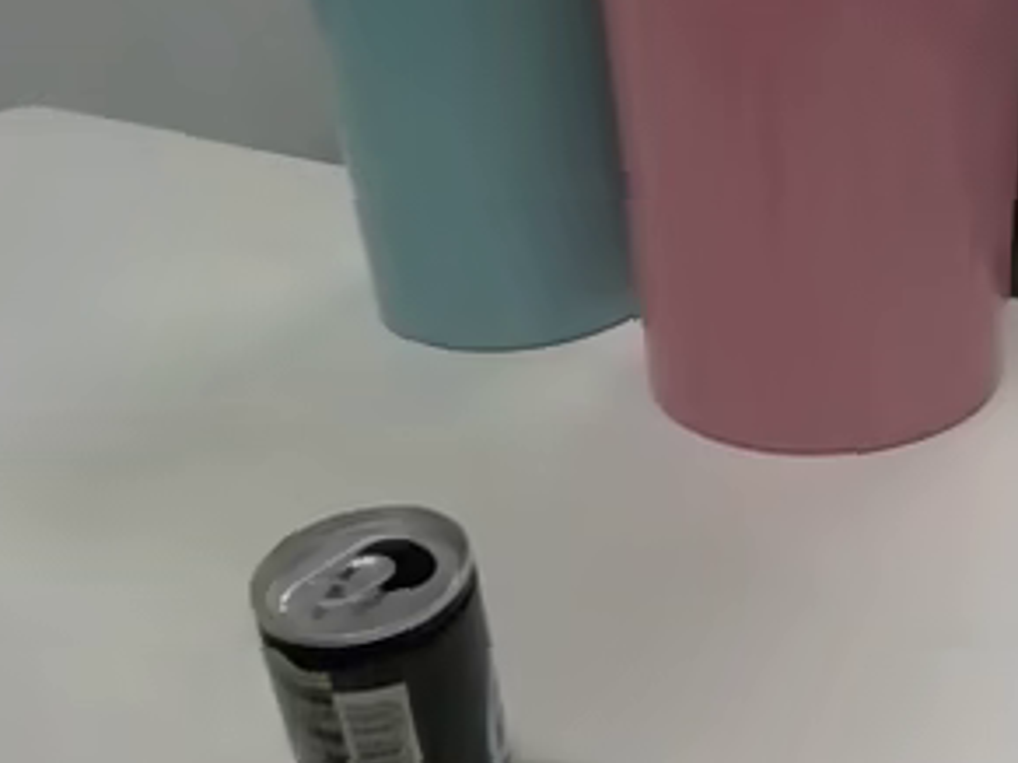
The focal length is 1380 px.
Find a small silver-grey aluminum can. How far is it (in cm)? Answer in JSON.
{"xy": [397, 726], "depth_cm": 31.1}
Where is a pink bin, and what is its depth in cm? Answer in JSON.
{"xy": [813, 110], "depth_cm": 46.1}
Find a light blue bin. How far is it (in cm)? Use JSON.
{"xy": [470, 64], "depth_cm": 57.0}
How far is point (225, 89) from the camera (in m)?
1.878
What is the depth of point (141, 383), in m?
0.653
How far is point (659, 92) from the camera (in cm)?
48.7
